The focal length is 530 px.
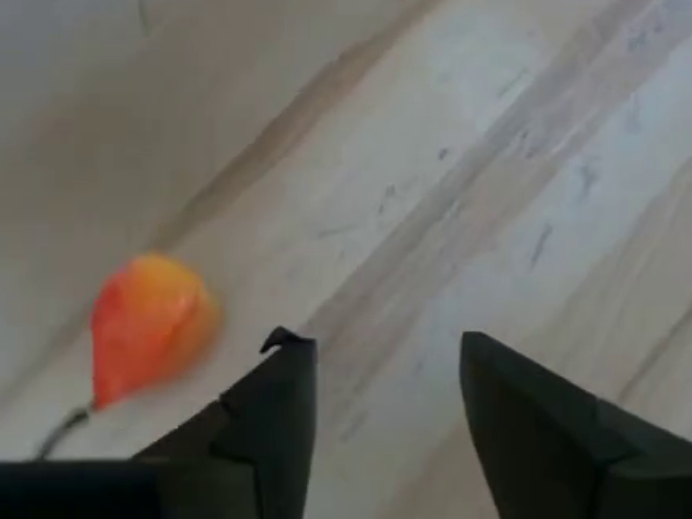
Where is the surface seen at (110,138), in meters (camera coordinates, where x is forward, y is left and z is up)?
(0.154, 0.070, 0.036)

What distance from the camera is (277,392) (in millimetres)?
77

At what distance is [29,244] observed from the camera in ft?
0.48

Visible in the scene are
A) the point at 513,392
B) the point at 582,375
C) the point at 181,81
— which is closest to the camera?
the point at 513,392

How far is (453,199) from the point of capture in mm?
146

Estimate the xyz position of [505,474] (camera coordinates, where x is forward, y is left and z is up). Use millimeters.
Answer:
(84, -25, -34)

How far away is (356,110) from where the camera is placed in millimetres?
153

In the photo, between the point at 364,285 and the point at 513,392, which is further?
the point at 364,285

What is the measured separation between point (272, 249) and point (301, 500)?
0.07 meters

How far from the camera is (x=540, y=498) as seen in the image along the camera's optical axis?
0.07 meters

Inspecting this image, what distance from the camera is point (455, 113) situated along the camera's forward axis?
15.1 centimetres

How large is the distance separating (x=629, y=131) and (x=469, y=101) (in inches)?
1.80

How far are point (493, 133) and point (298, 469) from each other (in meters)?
0.11

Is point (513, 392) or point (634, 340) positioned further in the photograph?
point (634, 340)

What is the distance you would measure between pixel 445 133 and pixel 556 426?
0.10 metres

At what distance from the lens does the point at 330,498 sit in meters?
0.13

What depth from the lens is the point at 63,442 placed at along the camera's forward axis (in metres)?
0.14

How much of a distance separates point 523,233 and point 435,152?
0.03 metres

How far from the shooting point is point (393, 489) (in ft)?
0.43

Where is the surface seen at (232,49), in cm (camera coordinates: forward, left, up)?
(15.8, 3.5, 6.4)

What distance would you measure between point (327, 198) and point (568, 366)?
0.08 m

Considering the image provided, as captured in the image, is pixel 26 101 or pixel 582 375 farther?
pixel 26 101

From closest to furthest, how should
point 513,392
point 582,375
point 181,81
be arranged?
1. point 513,392
2. point 582,375
3. point 181,81
